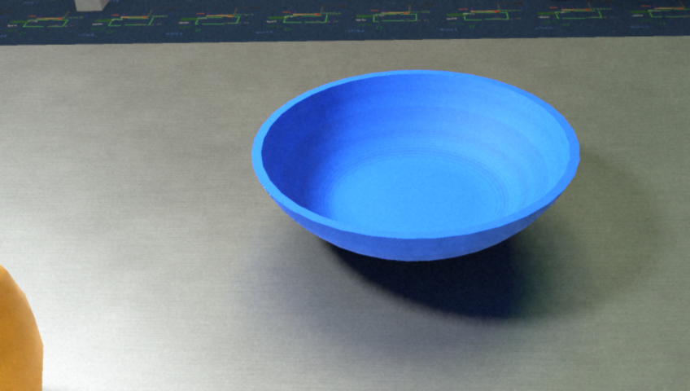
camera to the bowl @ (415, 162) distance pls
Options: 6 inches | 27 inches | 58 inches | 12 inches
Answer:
12 inches
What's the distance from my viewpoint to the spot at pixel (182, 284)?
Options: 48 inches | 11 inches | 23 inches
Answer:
11 inches
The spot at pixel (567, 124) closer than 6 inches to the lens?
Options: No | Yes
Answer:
No
